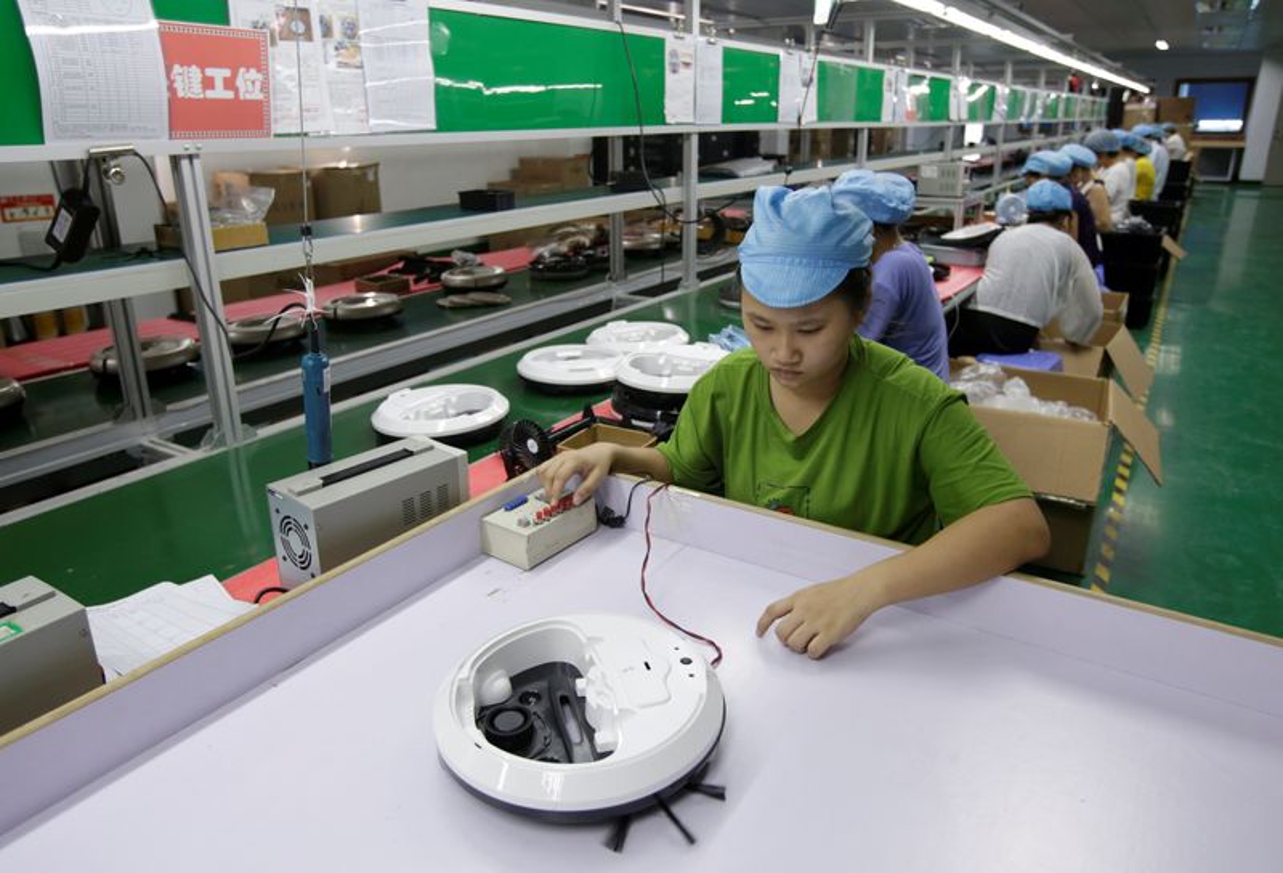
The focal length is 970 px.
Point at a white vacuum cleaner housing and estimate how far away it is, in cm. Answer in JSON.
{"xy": [578, 718], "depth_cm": 102.2}
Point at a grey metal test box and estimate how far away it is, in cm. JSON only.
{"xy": [361, 504], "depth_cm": 126.6}
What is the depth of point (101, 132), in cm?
161.2
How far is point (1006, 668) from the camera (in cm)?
112.0
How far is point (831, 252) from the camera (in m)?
1.302
